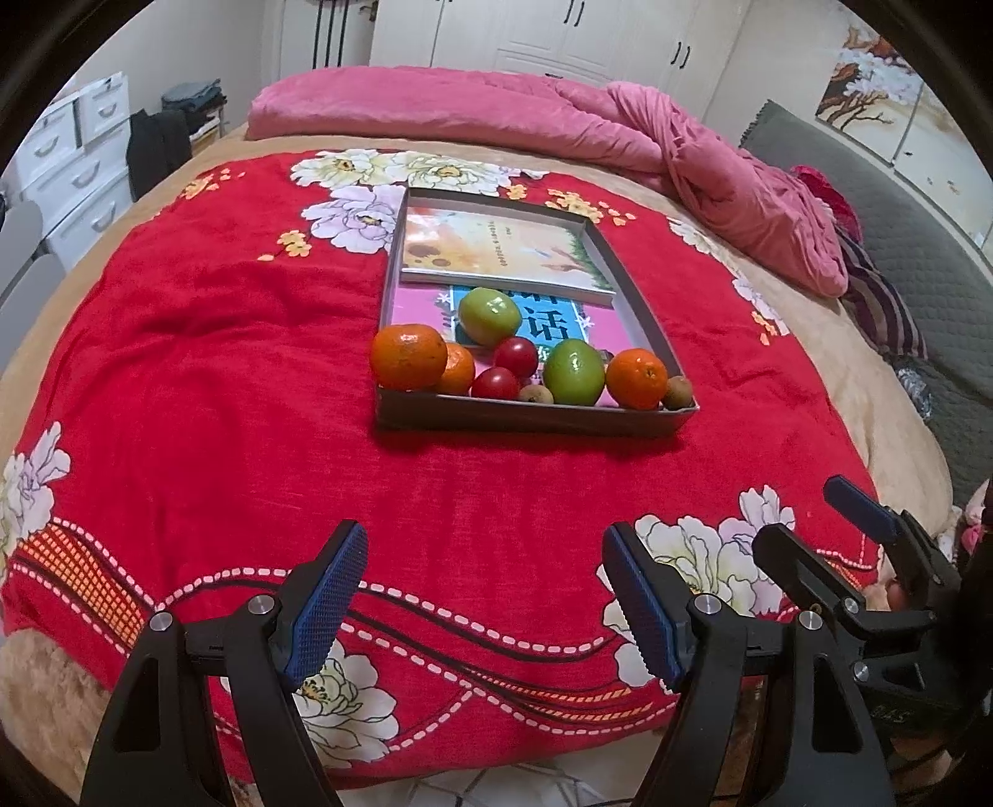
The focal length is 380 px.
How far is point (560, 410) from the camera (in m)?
0.227
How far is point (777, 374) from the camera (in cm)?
35.3
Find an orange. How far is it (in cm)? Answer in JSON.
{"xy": [636, 374], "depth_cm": 22.2}
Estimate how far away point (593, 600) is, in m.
0.195
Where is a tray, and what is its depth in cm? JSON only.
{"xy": [398, 410], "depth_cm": 21.7}
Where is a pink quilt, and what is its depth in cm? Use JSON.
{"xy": [625, 127], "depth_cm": 65.2}
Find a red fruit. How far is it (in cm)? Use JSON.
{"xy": [494, 382], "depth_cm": 23.3}
